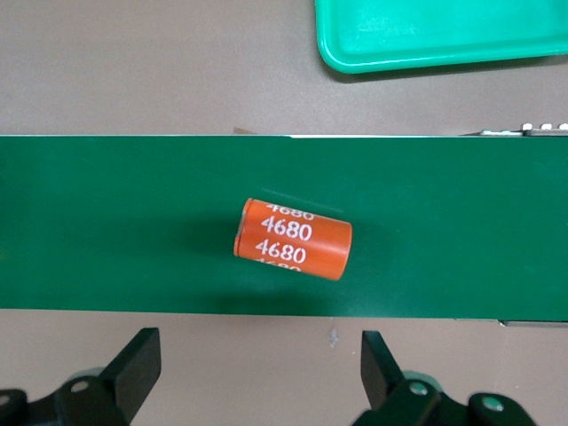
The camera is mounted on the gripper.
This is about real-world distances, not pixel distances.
distance from pixel <126, 382> to pixel <469, 109>?

The distance is about 13.6 in.

How far away from the viewer does pixel <488, 358> sit?

About 14.2 in from the camera.

Which is the far one, pixel <126, 382> or pixel <469, 109>?

Pixel <469, 109>.

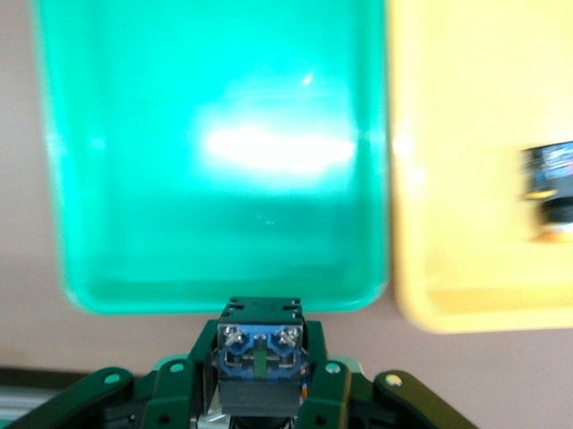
distance from pixel <448, 195> to pixel <124, 288>?

The distance is about 10.9 in.

How far away from the viewer does pixel <124, 288> sit?

About 11.2 in from the camera.

Which is the far one, pixel <545, 356> or pixel <306, 351>?

Pixel <545, 356>.

